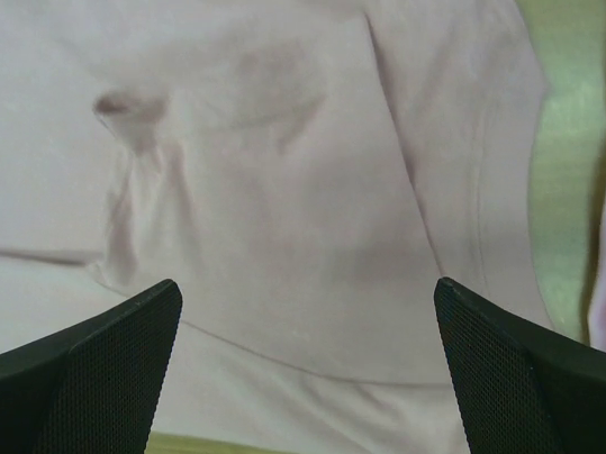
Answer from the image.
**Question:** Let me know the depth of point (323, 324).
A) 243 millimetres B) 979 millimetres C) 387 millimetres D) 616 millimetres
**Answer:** A

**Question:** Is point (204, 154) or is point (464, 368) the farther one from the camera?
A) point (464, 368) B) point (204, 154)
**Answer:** B

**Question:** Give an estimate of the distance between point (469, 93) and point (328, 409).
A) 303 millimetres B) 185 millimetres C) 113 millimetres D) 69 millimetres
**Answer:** B

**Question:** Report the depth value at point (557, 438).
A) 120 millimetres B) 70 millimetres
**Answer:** B

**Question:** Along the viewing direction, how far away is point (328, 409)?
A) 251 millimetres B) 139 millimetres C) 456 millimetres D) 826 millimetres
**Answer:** A

